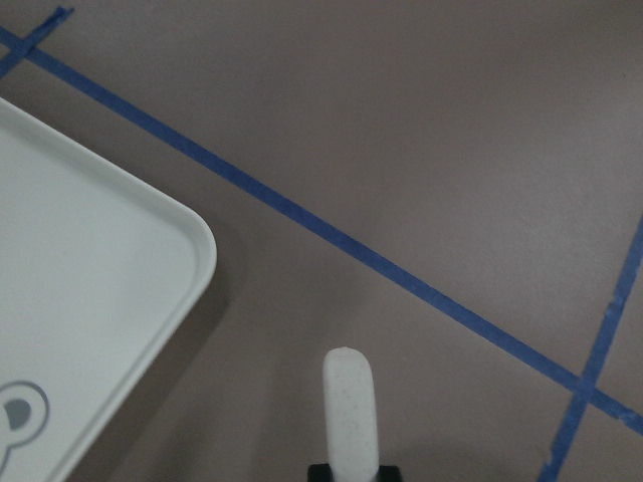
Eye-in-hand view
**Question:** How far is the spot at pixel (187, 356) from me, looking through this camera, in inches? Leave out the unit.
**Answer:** 9.7

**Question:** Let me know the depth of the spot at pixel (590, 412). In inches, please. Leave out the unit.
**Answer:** 10.3

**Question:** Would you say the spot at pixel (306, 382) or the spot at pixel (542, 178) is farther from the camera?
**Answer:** spot at pixel (542, 178)

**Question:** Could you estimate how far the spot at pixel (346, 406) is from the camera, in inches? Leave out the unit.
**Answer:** 6.1

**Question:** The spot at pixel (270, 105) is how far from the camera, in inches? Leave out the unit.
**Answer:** 11.8

